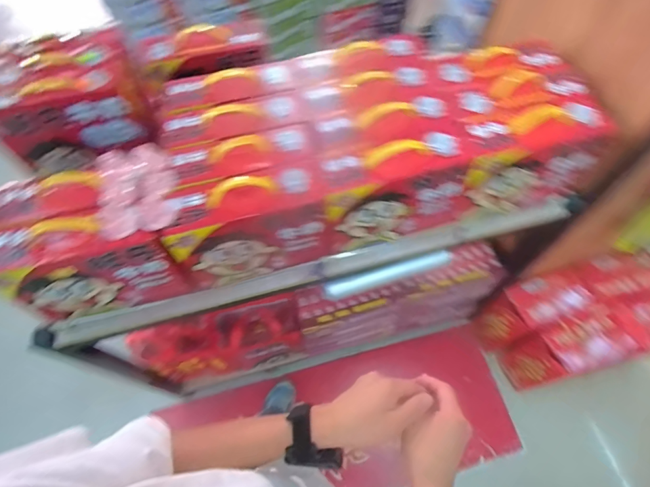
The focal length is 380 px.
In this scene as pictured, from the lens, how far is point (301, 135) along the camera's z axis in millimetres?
713

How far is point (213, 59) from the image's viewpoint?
0.813 metres

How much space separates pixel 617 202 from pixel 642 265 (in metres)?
0.578

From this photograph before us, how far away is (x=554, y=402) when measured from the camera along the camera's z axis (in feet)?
5.602

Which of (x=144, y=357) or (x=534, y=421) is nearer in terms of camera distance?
(x=144, y=357)

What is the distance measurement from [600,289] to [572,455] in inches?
34.49

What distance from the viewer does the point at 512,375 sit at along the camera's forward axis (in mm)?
1341

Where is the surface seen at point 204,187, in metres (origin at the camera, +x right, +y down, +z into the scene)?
(-0.202, -0.094, 0.637)

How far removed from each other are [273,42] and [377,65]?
1.466m

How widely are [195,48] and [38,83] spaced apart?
0.302 meters

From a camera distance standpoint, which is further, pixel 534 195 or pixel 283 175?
pixel 534 195

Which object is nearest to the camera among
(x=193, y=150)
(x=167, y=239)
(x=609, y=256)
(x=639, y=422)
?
(x=167, y=239)

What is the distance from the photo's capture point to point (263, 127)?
70.8cm

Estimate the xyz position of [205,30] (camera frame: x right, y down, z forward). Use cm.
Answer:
(-26.3, -46.8, 83.4)

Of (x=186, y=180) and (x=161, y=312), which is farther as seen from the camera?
(x=161, y=312)

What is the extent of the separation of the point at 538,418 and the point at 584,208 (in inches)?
51.76

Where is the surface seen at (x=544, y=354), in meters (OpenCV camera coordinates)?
(0.675, 0.340, 1.166)

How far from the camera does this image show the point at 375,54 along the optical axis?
0.816m

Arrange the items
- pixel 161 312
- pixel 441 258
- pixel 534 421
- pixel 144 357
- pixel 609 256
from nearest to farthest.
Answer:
1. pixel 161 312
2. pixel 441 258
3. pixel 144 357
4. pixel 609 256
5. pixel 534 421

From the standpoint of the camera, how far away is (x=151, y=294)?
729mm

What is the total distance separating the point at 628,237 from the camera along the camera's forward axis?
3.180 feet

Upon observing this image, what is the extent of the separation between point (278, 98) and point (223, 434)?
0.596m

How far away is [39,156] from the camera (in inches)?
29.77
